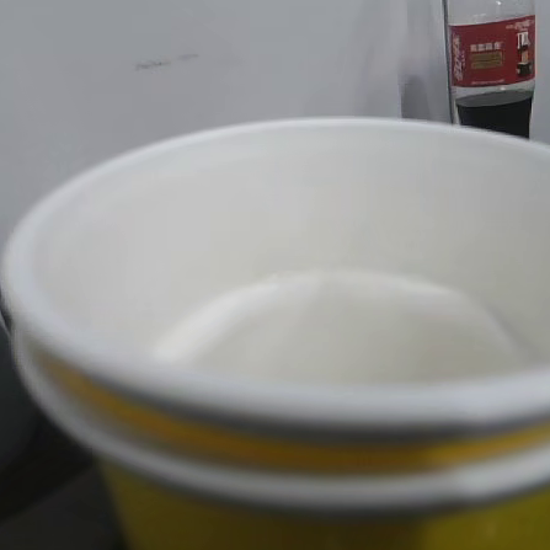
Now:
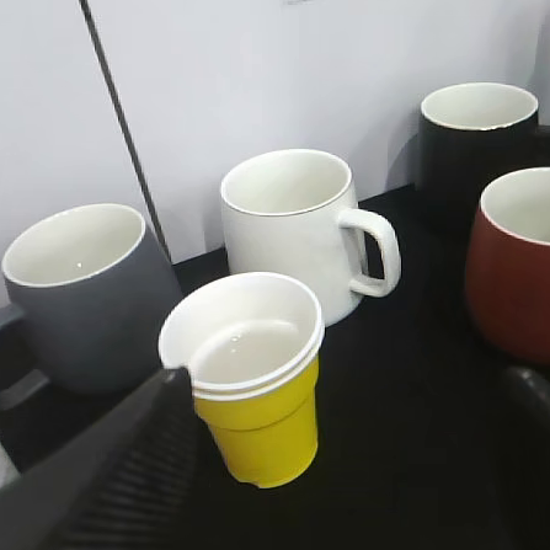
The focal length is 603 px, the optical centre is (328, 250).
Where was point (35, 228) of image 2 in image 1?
out of view
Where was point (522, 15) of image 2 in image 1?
[382, 82]
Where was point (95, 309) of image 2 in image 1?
out of view
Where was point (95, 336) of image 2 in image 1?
out of view
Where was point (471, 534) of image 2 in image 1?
out of view
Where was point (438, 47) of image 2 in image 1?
[305, 112]
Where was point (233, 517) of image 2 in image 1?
out of view
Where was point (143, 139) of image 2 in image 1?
out of view
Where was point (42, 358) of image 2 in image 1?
out of view
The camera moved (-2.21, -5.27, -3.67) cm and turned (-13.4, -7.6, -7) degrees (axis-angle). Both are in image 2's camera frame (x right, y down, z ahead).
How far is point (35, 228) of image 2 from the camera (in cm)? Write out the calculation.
Match in image 1: out of view, so can't triangulate
Depth ≈ 35.0 cm
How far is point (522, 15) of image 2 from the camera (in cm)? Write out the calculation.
Match in image 1: (382, 82)
Lens distortion: small
Without the rotation = (382, 82) rotated by (13.4, 7.6, 7) degrees = (506, -76)
Parallax in y = -76 - 15 = -91 px
Pixels from centre = -76 - 250 = -326 px
Depth = (focal length × move down - pixels from centre × move ahead) / parallax = (603 × (-5.27) - (-326) × (-3.67)) / (-91) = (-3177.81 - 1196.42) / (-91) = -4374.23 / (-91) = 48.1 cm
